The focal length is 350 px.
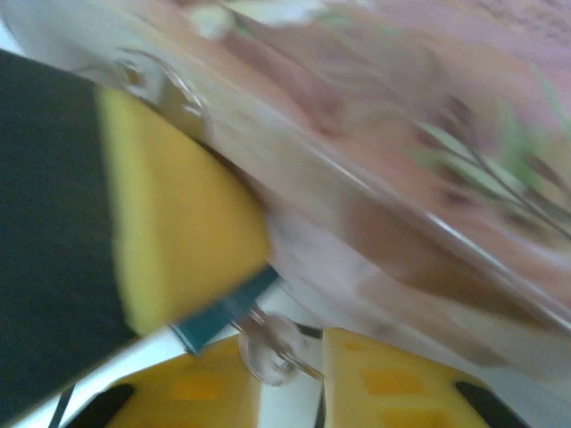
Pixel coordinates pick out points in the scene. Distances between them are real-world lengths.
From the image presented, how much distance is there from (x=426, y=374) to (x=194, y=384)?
0.04 m

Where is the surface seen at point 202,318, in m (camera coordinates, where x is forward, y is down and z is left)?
(0.066, 0.019, 0.015)

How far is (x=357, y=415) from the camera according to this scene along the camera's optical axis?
0.06m

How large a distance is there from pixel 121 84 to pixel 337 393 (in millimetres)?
72

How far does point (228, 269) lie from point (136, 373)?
33mm

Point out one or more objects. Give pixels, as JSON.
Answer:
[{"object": "small round ring", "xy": [270, 354]}]

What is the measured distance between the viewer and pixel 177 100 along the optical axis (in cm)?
6.4

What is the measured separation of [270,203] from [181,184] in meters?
0.03

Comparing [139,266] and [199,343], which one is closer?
[139,266]

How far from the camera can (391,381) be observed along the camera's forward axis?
0.07 metres

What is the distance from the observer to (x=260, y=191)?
0.230ft

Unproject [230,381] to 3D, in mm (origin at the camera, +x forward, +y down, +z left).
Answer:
(67, 31, 10)

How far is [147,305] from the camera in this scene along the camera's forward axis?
4.0 cm

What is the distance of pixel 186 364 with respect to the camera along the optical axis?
7.2 centimetres

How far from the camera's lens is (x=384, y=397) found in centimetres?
6.0

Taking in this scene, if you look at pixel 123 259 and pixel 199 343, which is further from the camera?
pixel 199 343

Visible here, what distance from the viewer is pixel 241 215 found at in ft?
0.22

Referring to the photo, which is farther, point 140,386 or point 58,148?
point 140,386
